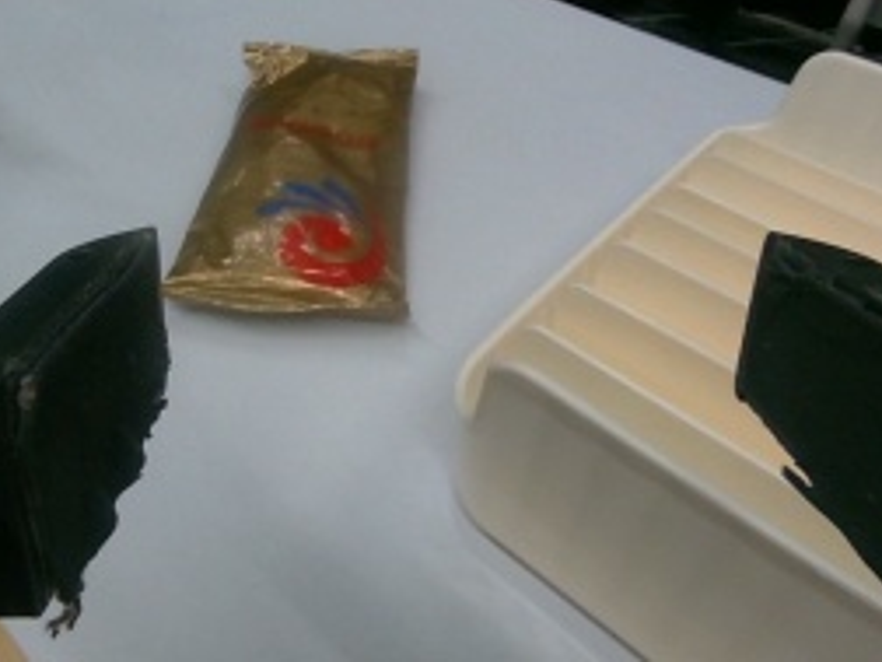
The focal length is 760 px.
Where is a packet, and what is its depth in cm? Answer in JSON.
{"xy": [292, 246], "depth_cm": 30.4}
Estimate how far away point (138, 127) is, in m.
0.40
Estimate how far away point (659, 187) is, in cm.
29.8
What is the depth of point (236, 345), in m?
0.29
